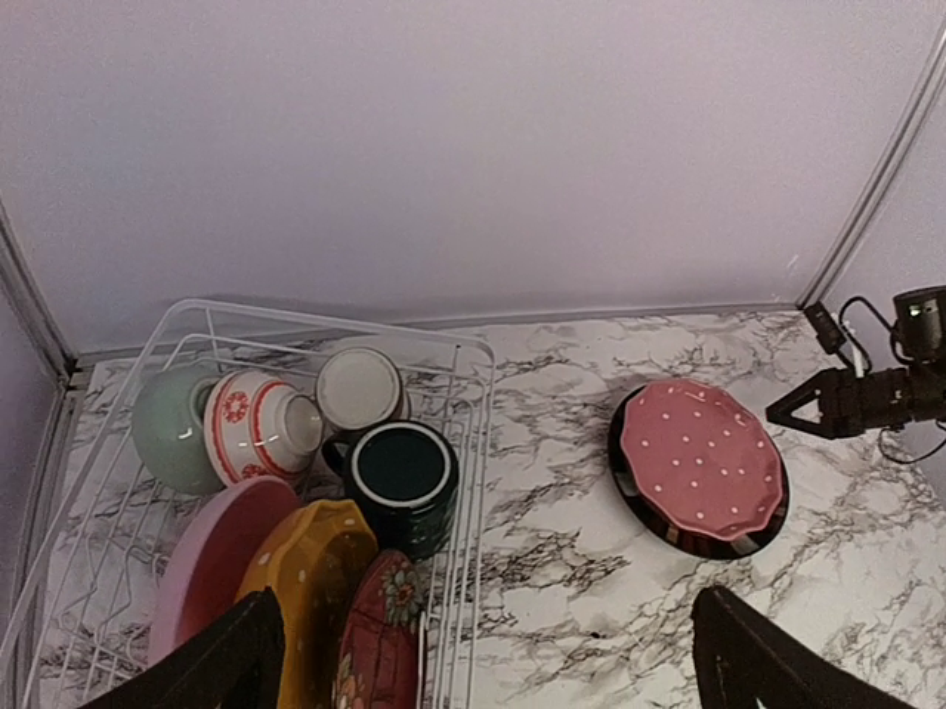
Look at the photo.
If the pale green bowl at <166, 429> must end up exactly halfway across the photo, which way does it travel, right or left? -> Right.
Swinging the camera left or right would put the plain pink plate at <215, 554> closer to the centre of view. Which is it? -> Left.
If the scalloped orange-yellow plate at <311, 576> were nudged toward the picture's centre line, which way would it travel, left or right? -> Right.
